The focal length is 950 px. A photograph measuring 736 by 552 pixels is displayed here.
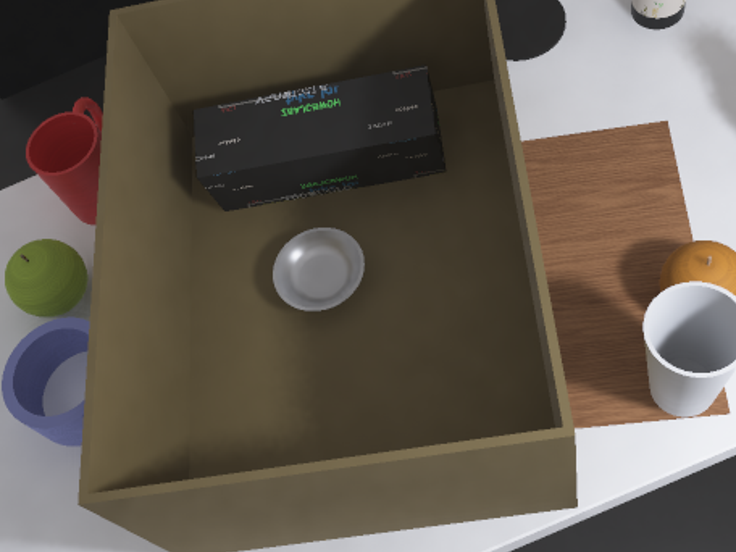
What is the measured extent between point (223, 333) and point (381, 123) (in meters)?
0.220

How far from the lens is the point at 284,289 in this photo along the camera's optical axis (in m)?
0.796

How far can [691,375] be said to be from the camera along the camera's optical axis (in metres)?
0.600

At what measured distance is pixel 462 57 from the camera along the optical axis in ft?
2.748

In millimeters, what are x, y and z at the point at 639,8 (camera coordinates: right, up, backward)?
(242, 238, -849)

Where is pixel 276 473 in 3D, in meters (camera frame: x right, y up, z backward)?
(-0.054, -0.117, -0.560)

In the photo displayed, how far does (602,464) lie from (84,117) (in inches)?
20.56

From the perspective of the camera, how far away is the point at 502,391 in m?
0.730

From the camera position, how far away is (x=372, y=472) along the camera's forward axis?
56.5cm

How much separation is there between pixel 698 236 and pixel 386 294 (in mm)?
255

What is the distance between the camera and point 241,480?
563mm

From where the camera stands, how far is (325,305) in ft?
2.563

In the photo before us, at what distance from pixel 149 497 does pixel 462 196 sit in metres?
0.381

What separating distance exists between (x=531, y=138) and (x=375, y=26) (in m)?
0.167

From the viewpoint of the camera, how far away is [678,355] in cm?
70.8

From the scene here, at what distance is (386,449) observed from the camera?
728mm

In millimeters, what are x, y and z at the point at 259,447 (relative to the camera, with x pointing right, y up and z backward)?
(-86, -136, -750)
